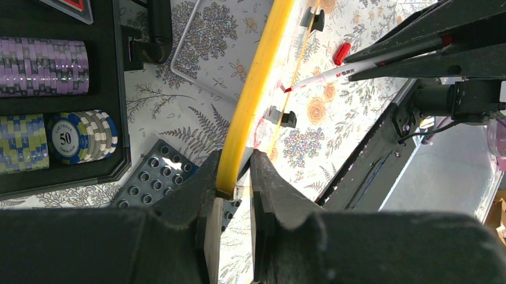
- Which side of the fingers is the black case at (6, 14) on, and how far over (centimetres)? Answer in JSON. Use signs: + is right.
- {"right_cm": -15.7}
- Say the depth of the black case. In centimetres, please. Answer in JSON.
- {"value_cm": 19.8}
